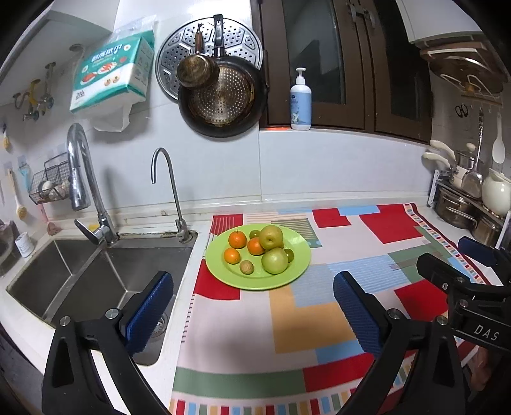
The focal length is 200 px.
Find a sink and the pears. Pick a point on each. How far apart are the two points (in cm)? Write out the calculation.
Sink: at (96, 275), depth ≈ 39.1 cm
Pears: at (275, 260), depth ≈ 35.2 cm
Gap across the image ≈ 47.4 cm
Depth gap = 39.1 - 35.2 = 3.9 cm
Total distance = sqrt(gap across the image^2 + depth gap^2) = sqrt(47.4^2 + 3.9^2) = 47.6 cm
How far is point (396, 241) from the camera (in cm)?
42.4
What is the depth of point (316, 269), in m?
0.37
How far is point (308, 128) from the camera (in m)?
0.51
